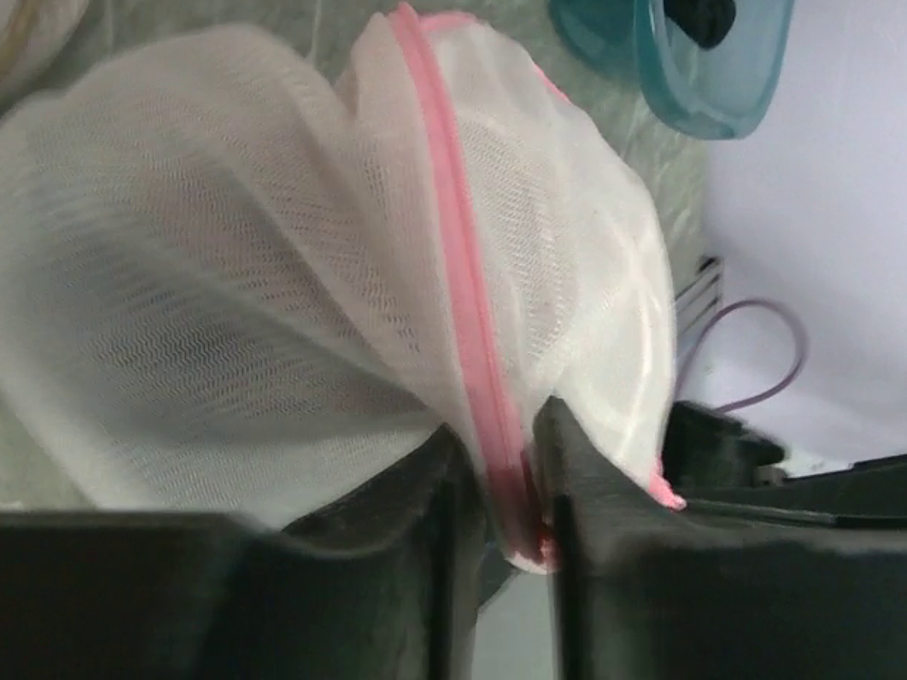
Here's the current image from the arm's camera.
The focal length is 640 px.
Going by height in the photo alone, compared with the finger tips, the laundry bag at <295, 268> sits higher.
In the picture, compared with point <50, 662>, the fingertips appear higher.
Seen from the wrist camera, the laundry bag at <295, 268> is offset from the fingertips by 0.046 m to the left.
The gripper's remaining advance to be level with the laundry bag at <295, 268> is 0.014 m.
